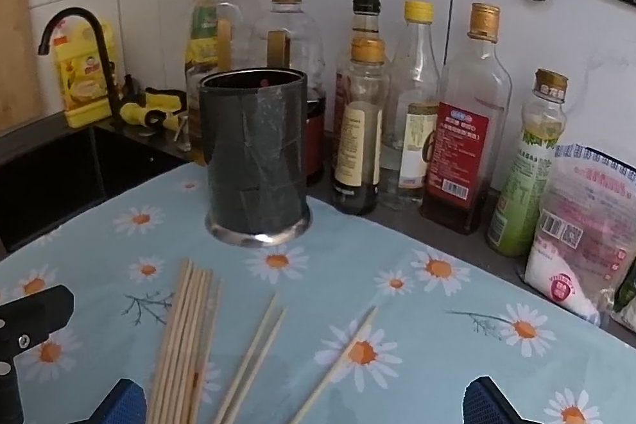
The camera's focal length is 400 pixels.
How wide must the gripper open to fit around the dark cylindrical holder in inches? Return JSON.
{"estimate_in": 3.7}
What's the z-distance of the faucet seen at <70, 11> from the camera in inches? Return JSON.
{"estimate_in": 20.6}
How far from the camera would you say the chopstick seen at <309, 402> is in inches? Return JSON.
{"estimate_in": 10.4}
